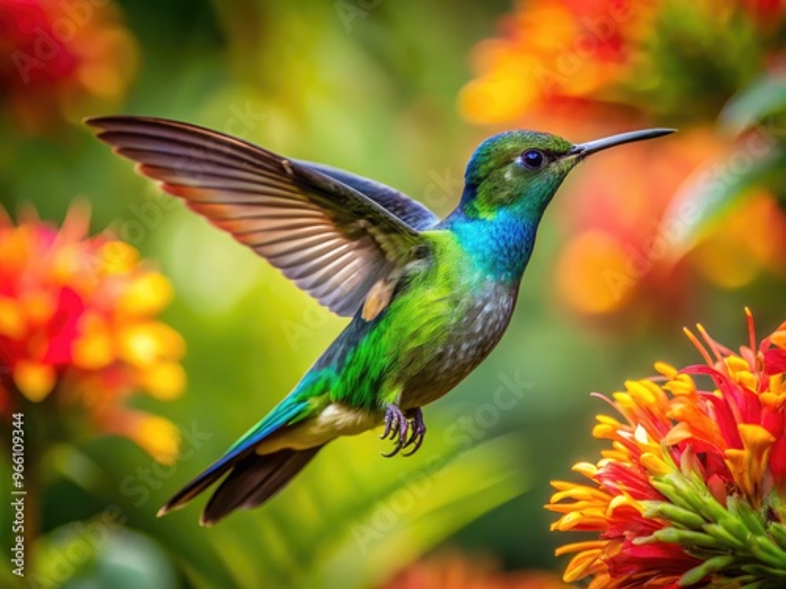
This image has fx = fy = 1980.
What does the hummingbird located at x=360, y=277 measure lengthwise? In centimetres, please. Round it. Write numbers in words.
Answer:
Ten centimetres
